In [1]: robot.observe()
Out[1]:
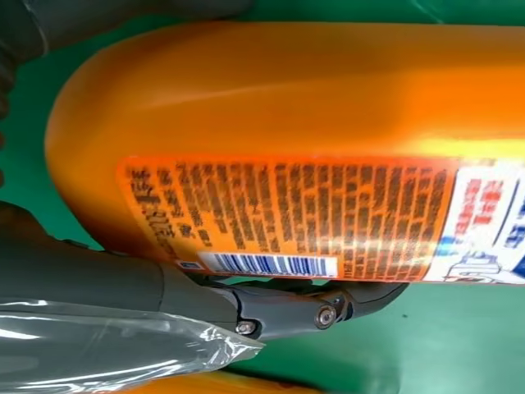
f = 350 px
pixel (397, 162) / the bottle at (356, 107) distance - 1.4 centimeters
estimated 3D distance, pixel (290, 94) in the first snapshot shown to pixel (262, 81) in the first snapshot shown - 0.7 centimeters
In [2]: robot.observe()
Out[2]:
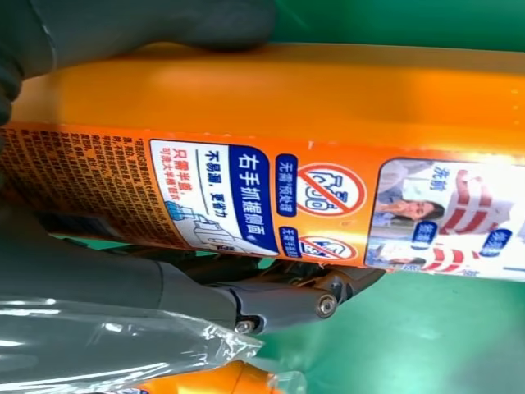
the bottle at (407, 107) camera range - 7.4 centimeters
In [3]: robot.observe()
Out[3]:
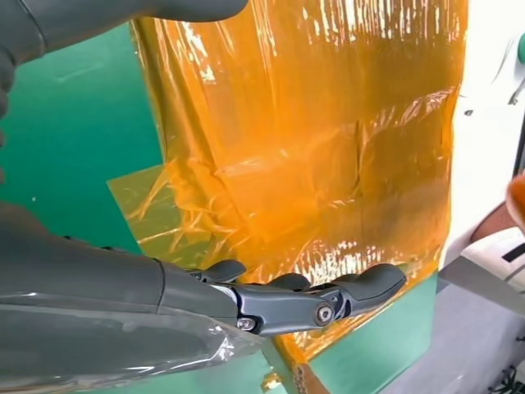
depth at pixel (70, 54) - 21.8 centimeters
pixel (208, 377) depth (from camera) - 38.9 centimeters
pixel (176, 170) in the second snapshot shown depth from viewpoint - 8.9 centimeters
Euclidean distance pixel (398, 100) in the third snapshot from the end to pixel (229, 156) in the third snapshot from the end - 3.8 centimeters
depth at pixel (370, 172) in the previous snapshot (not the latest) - 7.7 centimeters
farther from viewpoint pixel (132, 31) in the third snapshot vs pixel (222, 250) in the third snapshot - pixel (222, 250) in the third snapshot
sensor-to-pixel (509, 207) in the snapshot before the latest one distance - 7.4 centimeters
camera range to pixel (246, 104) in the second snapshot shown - 8.1 centimeters
